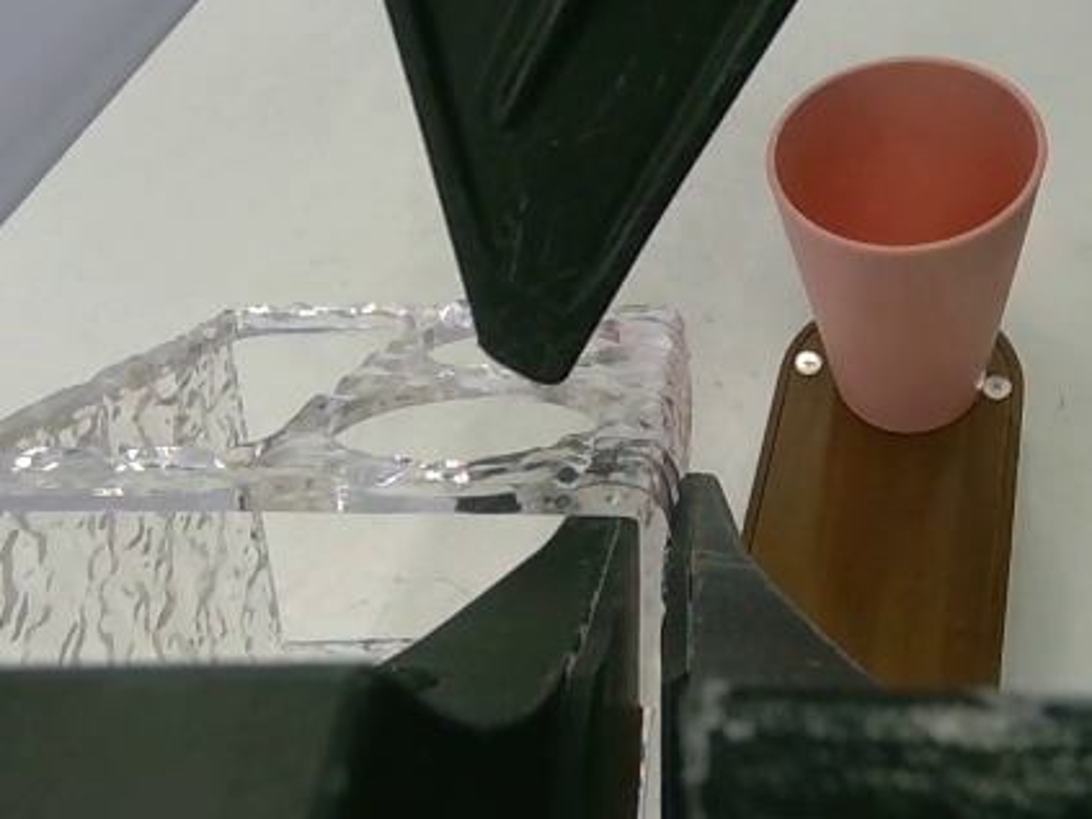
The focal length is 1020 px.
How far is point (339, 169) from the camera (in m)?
0.60
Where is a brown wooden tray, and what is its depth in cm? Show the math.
Position in the image: (884, 530)
Edges: (751, 496), (1011, 518)
Size in pixels = √((1011 − 751)² + (518 − 496)²) = 261 px
Actual size ≈ 9.9 cm
Distance from the camera = focal length × actual size / size in pixels = 1020 × 9.9 / 261 = 38.7 cm
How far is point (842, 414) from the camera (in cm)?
41.5
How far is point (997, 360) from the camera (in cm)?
41.8
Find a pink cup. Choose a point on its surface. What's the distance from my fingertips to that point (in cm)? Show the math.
Where the fingertips would meet: pixel (662, 493), depth ≈ 14.9 cm
Pink cup: pixel (912, 158), depth ≈ 36.7 cm
Ahead = object depth − fingertip depth = 36.7 − 14.9 = 21.8 cm
Right of the fingertips ≈ 8.3 cm
Down from the fingertips ≈ -9.6 cm
Straight-line distance = √(ahead² + right² + down²) = √(21.8² + 8.3² + (-9.6)²) = 25.2 cm
